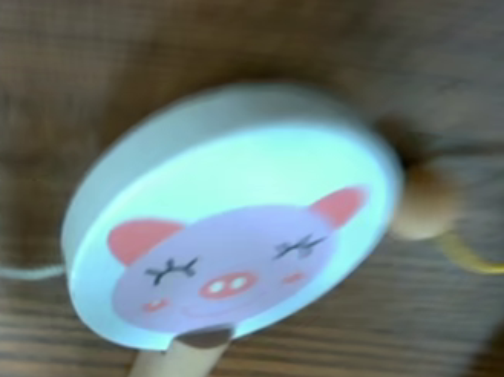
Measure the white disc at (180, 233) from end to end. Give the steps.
True span ≈ 4.5 cm
Edge pixels: (69, 290), (376, 136)
Apparent span = sqrt((376 - 69)^2 + (290 - 136)^2) = 343 px
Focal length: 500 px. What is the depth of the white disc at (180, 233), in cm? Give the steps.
Distance = focal length * true span / apparent span = 500 * 4.5 / 343 = 6.6 cm
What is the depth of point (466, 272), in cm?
10.0
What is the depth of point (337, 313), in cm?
10.8
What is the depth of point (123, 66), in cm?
6.7
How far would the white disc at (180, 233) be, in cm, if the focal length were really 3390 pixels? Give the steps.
Distance = focal length * true span / apparent span = 3390 * 4.5 / 343 = 44.5 cm
